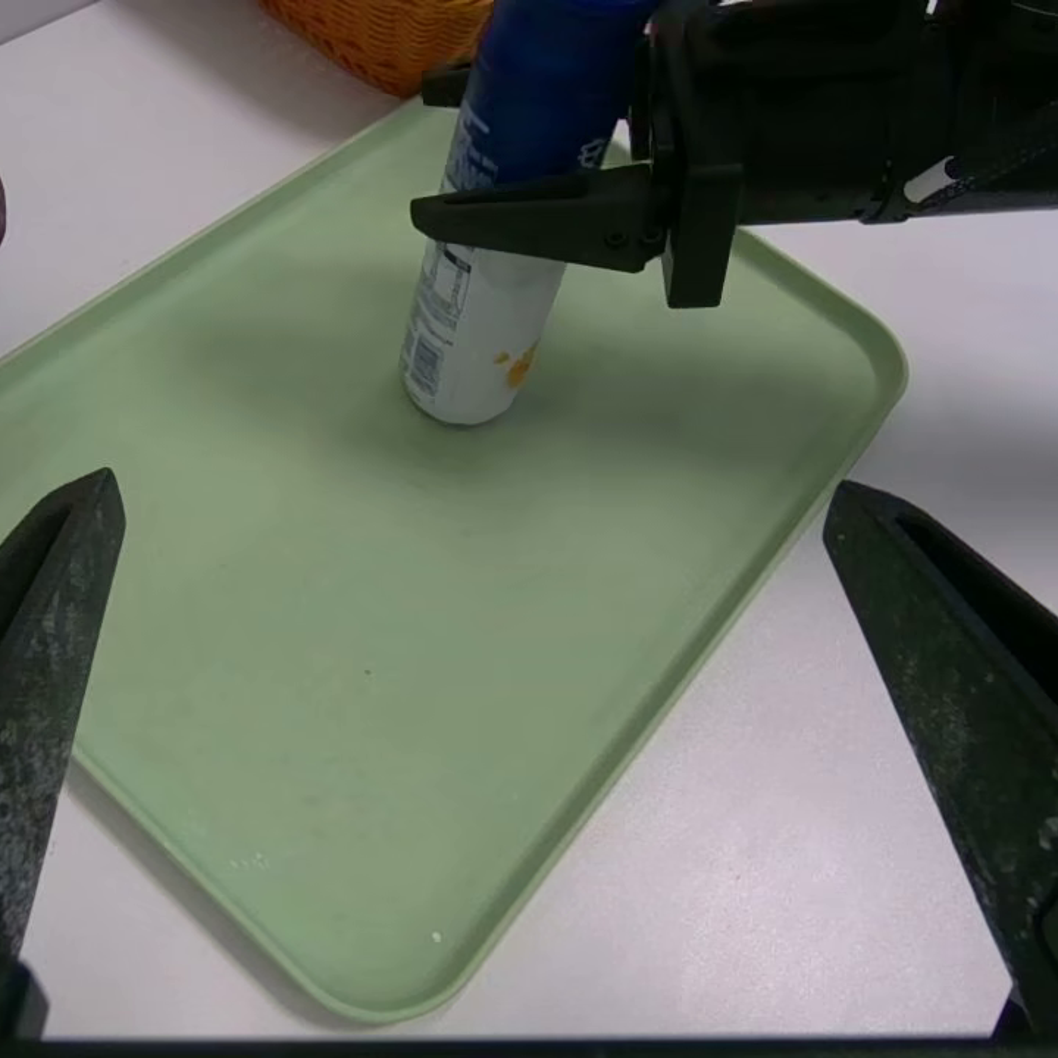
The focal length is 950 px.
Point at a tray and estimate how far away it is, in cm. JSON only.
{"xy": [429, 600], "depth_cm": 34.7}
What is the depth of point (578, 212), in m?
0.27
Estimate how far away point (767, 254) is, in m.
0.45
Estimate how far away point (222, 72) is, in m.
0.48
